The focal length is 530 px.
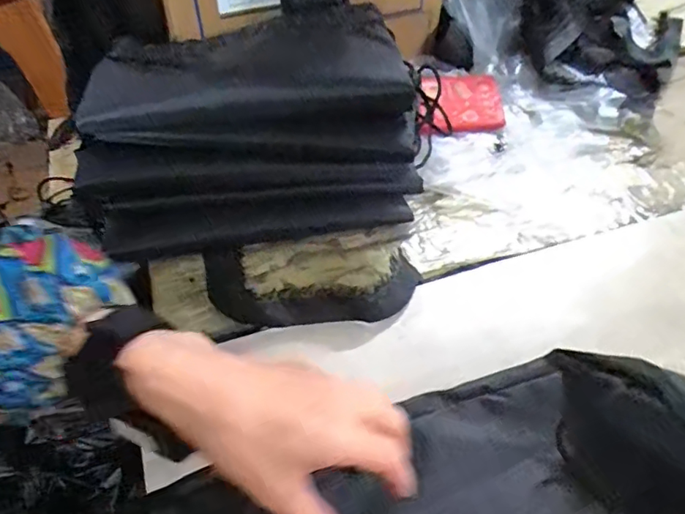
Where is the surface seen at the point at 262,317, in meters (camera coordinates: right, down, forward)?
(-0.064, 0.048, 0.420)

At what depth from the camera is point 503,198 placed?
0.53 m

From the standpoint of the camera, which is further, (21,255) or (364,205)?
(364,205)

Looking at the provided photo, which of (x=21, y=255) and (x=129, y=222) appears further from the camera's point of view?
(x=129, y=222)

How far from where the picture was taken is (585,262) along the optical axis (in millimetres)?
465

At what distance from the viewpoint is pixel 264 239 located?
0.49 meters

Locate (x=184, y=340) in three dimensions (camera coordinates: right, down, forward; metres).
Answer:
(-0.083, 0.044, 0.271)

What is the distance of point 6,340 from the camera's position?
24.7cm

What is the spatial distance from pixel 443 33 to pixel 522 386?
44.2cm

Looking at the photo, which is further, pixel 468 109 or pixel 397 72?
pixel 468 109

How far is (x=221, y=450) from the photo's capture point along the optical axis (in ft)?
0.85

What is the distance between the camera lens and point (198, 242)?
0.48 meters

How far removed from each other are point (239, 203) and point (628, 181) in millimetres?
394

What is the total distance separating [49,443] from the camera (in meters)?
0.61

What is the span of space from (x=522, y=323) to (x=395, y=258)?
0.381ft

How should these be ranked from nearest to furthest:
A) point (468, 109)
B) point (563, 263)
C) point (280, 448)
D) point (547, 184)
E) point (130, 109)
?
1. point (280, 448)
2. point (130, 109)
3. point (563, 263)
4. point (547, 184)
5. point (468, 109)

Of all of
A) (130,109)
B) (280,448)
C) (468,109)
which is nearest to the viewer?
(280,448)

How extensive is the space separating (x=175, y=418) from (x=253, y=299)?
176 millimetres

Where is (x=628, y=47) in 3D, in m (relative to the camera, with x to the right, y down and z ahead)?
(0.345, -0.253, 0.655)

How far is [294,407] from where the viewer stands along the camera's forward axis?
0.854 ft

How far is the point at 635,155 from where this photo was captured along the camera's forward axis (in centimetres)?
57.4

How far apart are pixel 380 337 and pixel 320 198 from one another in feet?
0.49

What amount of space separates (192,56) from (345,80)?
5.76 inches
